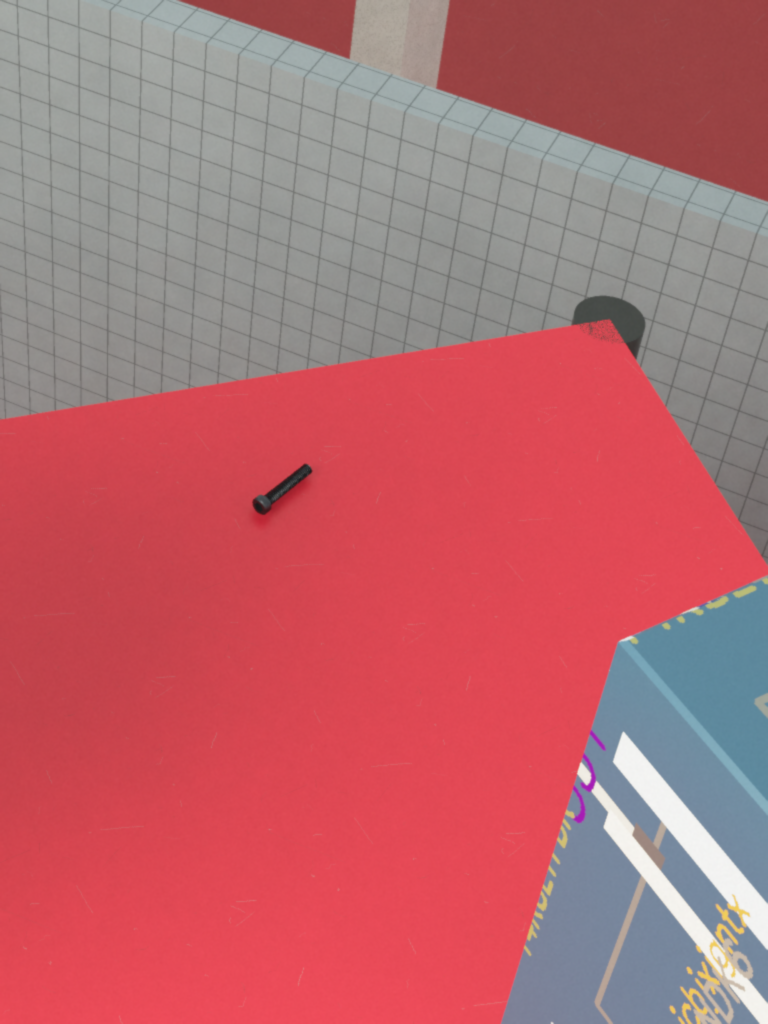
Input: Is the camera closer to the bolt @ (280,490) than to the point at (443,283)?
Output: yep
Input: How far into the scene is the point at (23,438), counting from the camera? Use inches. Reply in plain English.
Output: The point at (23,438) appears at a camera distance of 18.6 in.
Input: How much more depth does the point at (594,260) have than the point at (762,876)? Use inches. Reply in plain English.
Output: Relative to the camera, the point at (594,260) is deeper than the point at (762,876) by 19.0 in.
